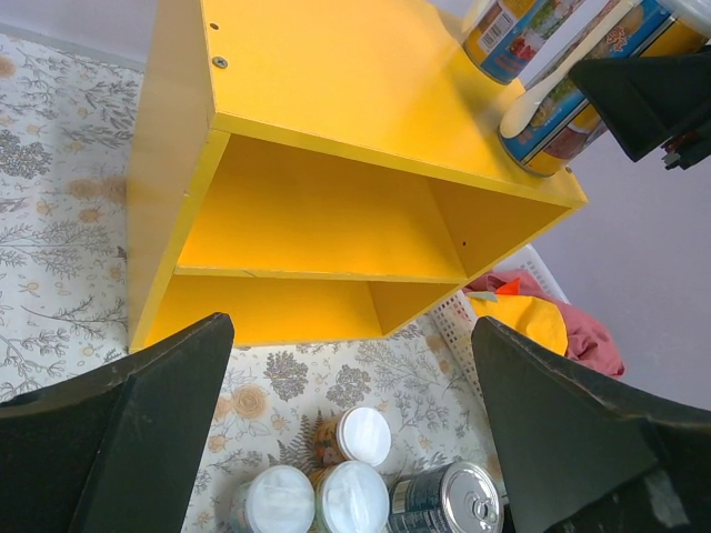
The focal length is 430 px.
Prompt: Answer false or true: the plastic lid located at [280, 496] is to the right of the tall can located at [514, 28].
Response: false

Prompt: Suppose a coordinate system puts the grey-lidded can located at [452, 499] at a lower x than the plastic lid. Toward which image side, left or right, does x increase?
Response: left

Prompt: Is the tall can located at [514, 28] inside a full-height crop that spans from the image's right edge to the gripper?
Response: yes

